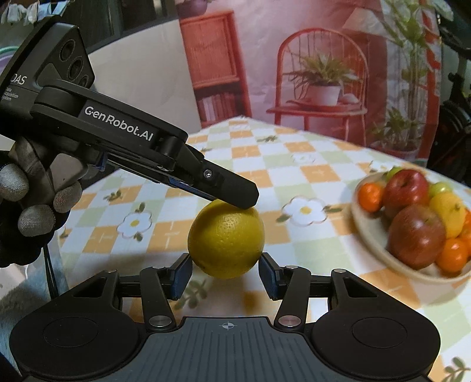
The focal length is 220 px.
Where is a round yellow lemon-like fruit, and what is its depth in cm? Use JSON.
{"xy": [226, 236], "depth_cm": 12.4}
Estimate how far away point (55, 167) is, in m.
0.112
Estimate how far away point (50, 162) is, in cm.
11.0
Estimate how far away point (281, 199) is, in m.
0.287
